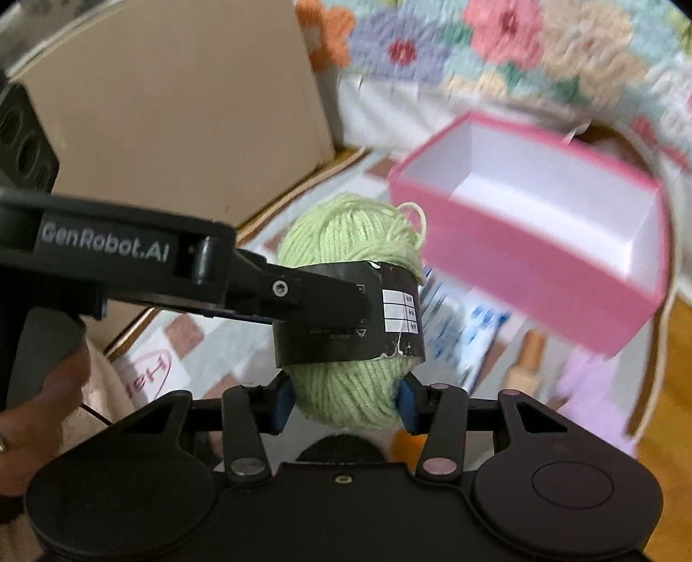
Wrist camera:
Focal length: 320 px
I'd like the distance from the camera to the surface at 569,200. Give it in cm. Depth: 35.5 centimetres.
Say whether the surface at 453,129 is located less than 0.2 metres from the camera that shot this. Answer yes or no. no
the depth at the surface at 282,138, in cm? Around 46.5 centimetres.
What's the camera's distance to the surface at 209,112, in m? It's roughly 0.361 metres from the lens.
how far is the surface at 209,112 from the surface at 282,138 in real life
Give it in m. Approximately 0.131 metres.
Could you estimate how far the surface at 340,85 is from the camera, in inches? The depth is 19.7 inches.
